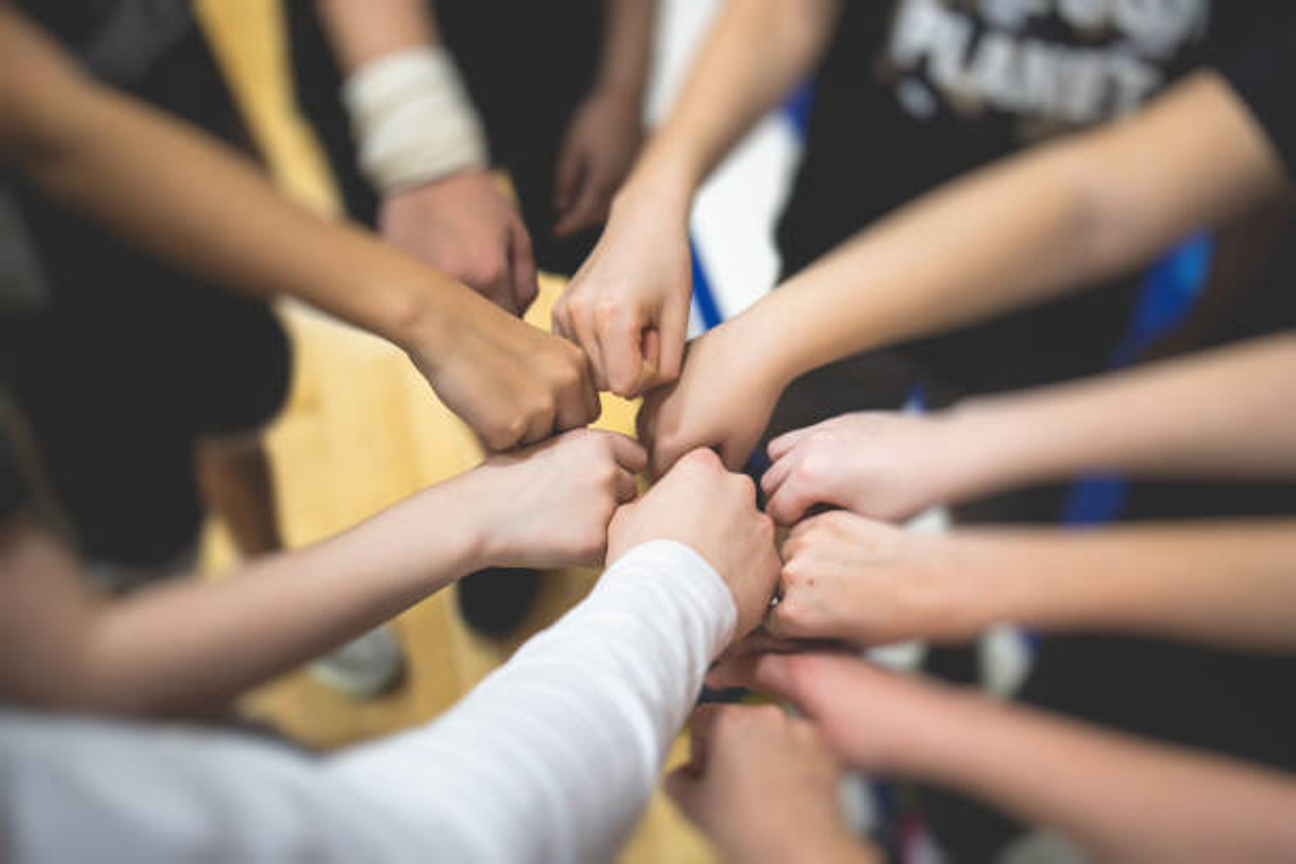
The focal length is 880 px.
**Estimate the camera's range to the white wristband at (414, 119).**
Approximately 48.4 centimetres

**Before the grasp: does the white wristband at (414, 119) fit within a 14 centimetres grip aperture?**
Yes

